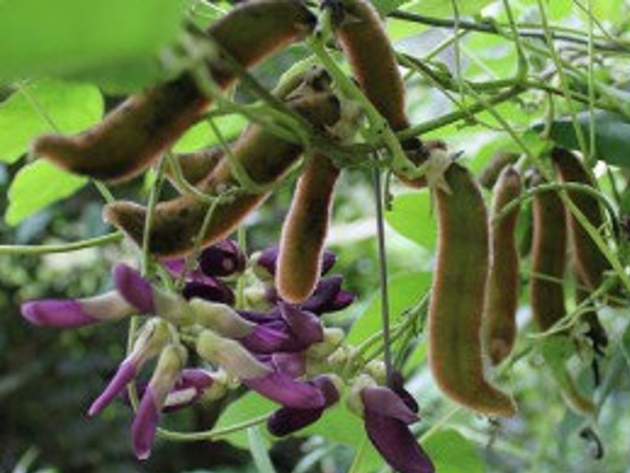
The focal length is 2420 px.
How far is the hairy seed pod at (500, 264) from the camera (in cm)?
76.8
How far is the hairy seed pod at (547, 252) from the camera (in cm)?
79.9
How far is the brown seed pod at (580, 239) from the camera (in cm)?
79.7
